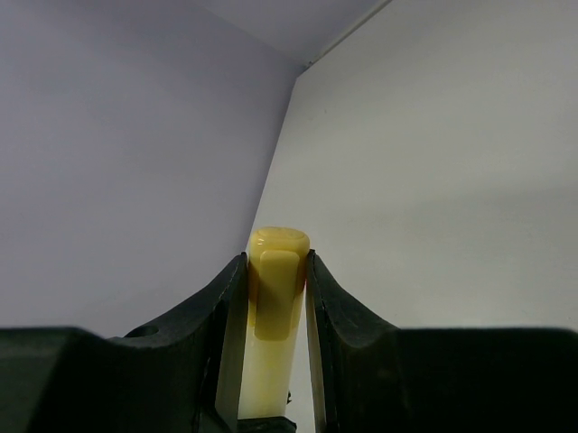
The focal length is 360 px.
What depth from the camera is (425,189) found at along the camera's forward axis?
0.310 metres

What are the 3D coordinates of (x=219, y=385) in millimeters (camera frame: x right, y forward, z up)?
(-16, 82, -38)

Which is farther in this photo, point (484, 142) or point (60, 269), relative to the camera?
point (60, 269)

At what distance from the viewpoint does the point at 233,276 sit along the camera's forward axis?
119 mm

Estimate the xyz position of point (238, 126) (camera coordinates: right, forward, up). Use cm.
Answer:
(-10.4, 71.4, 18.5)

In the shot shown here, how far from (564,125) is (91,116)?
650 mm

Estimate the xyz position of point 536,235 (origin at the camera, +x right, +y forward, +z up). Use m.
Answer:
(0.149, 0.215, -0.010)

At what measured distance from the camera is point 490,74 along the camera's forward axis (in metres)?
0.285

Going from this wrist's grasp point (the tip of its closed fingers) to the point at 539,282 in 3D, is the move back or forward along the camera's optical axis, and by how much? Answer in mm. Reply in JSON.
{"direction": "forward", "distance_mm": 57}

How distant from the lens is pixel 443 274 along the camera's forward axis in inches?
10.49

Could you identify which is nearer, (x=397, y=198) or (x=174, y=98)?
(x=397, y=198)

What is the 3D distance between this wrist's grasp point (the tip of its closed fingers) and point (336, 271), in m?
0.253

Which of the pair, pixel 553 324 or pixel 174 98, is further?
pixel 174 98

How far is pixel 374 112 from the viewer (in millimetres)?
425

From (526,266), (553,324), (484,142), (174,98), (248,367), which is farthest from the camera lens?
(174,98)

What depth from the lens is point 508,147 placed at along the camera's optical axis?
9.88 inches

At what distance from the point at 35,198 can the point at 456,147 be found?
615 millimetres

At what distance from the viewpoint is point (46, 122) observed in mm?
576

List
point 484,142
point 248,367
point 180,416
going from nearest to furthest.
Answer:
point 180,416
point 248,367
point 484,142

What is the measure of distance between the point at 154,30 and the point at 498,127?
2.042 ft

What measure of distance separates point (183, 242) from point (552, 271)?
1.914ft

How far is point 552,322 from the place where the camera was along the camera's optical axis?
0.635 feet

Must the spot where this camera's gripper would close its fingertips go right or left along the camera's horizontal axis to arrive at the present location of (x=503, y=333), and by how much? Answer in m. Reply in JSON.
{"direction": "right", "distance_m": 0.025}

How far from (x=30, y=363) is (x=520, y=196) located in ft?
0.873

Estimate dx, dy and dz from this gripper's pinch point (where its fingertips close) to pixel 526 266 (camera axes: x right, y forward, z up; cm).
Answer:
(14.8, 6.6, -1.0)

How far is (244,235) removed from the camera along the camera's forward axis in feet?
2.354

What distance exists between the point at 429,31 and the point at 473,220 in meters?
0.234
